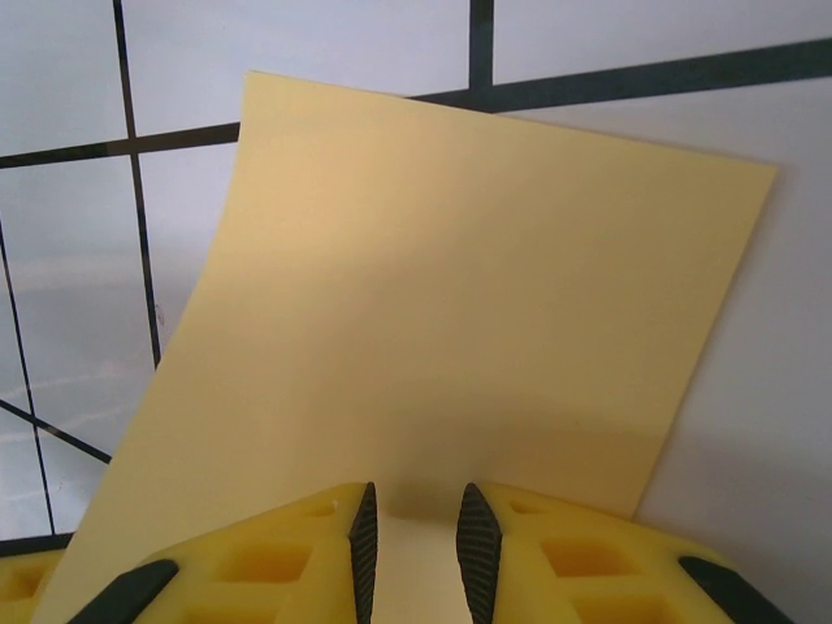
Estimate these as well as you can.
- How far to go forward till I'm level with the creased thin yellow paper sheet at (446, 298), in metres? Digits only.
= 0.011
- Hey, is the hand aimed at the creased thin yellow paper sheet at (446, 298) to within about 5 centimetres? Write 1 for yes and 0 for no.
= 1
